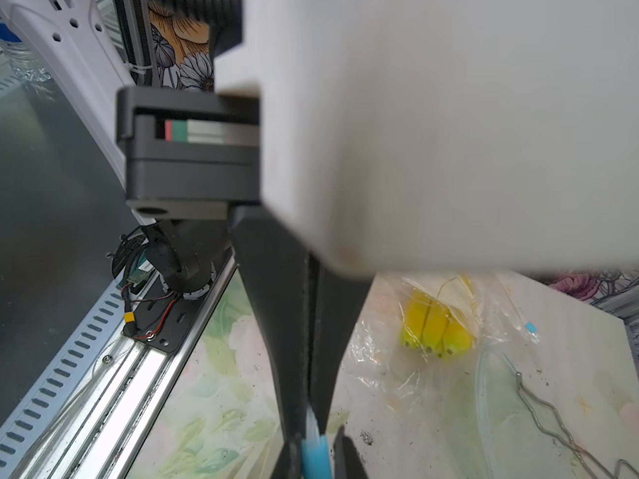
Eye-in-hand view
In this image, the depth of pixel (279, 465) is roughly 3.0 in.
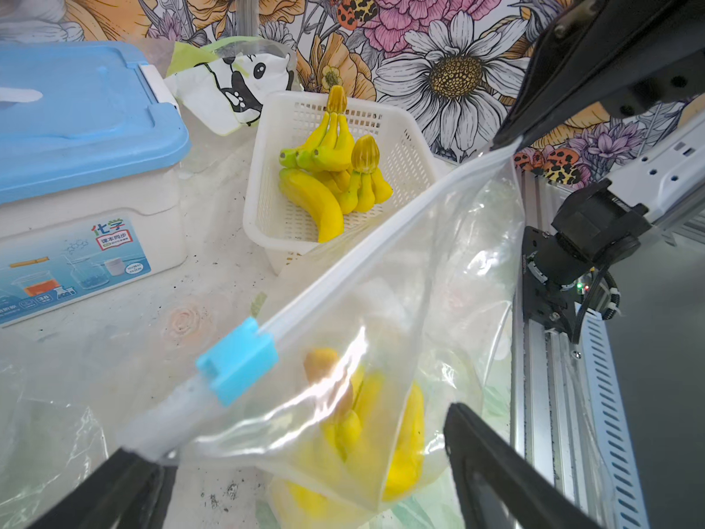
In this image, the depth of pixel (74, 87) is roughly 10.4 in.
